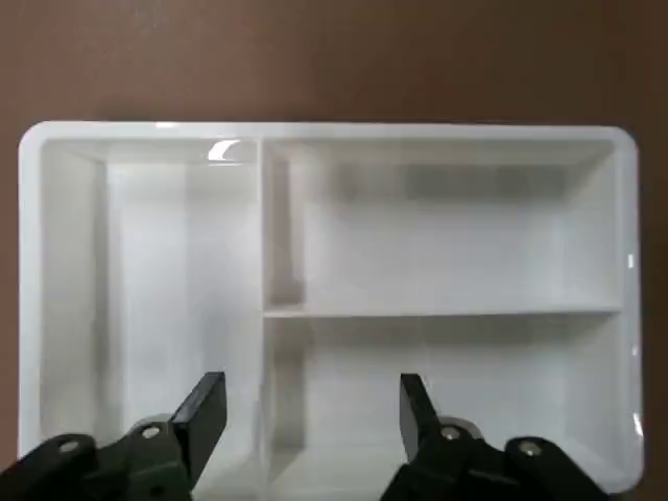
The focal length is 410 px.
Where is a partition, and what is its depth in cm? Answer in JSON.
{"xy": [418, 240], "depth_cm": 18.7}
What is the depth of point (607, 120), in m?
0.19
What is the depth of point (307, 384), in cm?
18.4
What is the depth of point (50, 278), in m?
0.15
